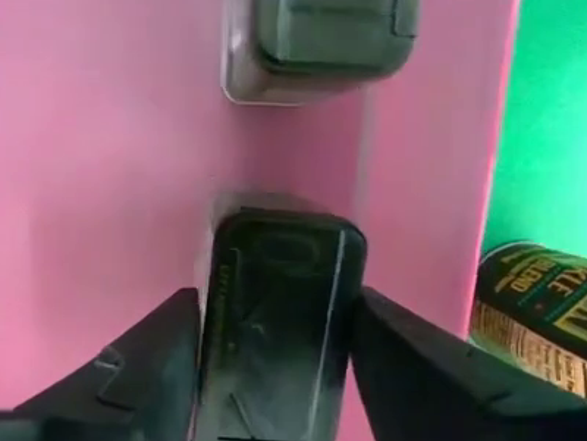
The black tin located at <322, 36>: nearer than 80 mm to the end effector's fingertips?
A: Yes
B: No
A
